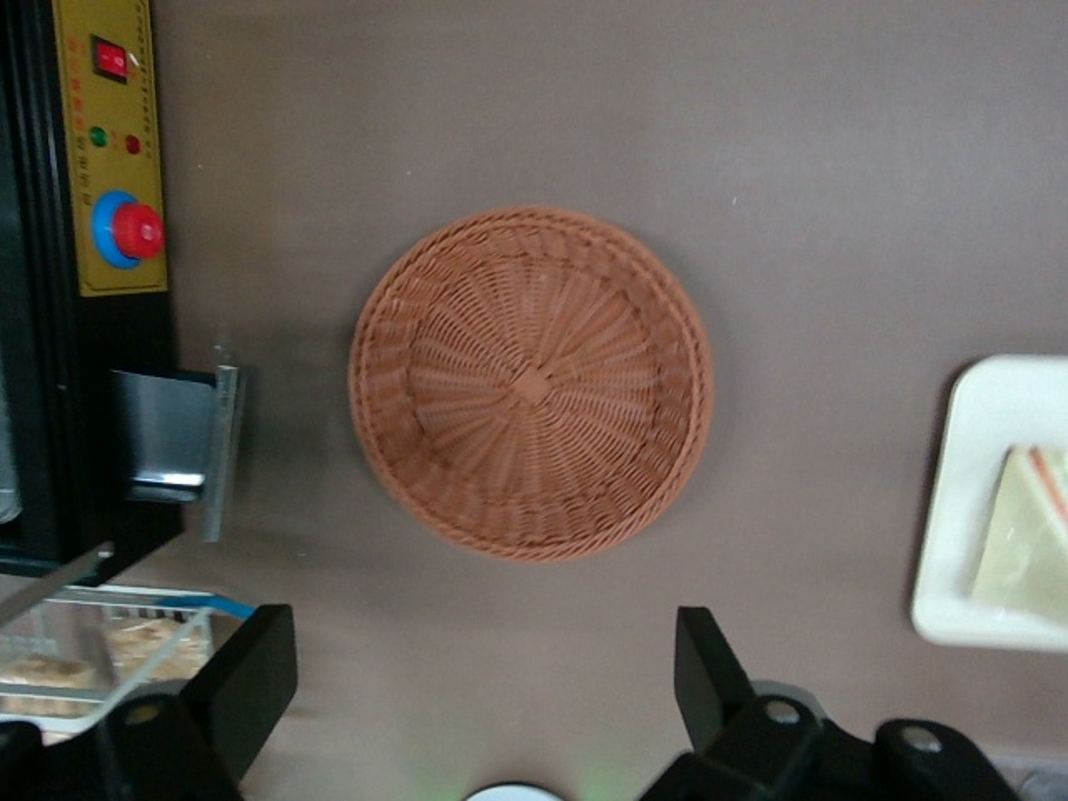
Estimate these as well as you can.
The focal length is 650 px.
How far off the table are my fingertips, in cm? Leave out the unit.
41.4
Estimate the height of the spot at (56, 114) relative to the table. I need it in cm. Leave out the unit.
12.9
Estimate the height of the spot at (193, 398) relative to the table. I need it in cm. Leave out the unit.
7.7
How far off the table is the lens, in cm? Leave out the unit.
55.6
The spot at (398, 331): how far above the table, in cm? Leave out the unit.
3.0
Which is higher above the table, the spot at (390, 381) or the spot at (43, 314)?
spot at (43, 314)
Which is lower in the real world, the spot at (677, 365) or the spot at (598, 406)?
spot at (598, 406)
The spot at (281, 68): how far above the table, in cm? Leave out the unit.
0.0
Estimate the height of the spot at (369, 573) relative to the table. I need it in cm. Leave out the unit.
0.0
